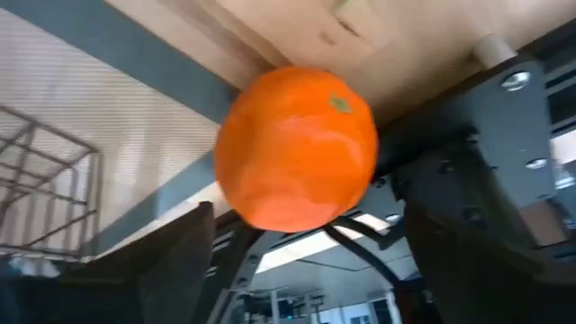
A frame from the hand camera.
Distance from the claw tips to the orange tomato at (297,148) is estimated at 2.8 centimetres.
